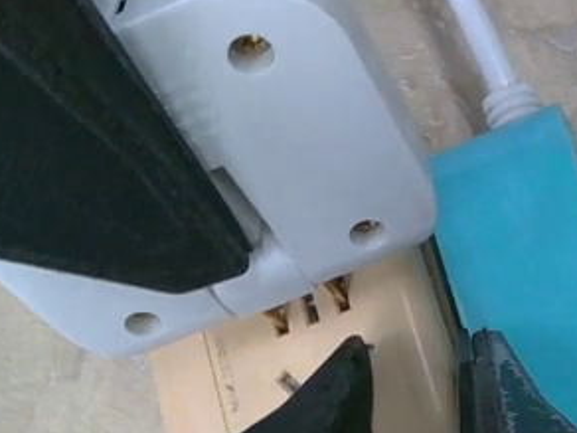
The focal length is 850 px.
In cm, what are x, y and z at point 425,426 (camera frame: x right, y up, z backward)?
(2.4, -3.7, -14.9)

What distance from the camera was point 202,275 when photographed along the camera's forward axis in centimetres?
12.7

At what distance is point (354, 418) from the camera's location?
4.53 inches

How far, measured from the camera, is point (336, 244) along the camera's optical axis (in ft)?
0.429

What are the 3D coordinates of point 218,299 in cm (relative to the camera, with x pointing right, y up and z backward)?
(-1.0, -1.3, -14.0)

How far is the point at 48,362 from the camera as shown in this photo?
0.254 meters

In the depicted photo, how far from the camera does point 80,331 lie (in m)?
0.143

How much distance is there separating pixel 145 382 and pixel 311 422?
14.4 cm

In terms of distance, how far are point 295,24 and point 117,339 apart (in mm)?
64

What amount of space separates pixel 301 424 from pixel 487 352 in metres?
0.038

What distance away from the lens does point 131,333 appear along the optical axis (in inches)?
5.67

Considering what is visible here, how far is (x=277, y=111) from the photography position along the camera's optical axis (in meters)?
0.115

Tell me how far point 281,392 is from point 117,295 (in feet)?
0.124

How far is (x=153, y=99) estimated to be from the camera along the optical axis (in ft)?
0.366

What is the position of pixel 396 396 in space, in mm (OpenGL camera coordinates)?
(20, -32, -151)

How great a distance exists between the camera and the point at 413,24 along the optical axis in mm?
225
